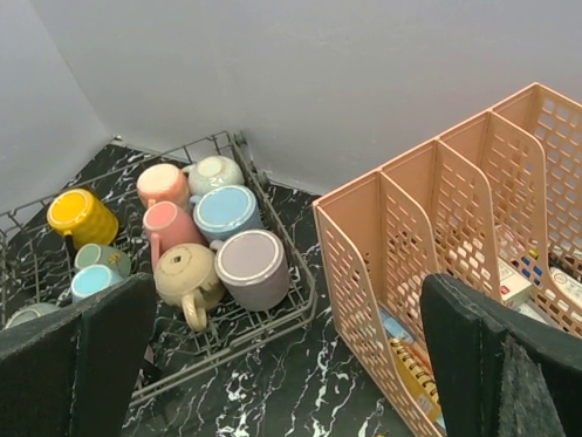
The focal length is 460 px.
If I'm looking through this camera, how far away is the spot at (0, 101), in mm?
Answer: 871
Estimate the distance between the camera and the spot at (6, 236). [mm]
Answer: 929
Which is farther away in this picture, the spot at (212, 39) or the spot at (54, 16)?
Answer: spot at (54, 16)
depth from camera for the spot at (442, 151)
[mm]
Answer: 509
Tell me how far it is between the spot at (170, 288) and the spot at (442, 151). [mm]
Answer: 414
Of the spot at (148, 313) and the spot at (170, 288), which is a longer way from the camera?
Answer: spot at (170, 288)
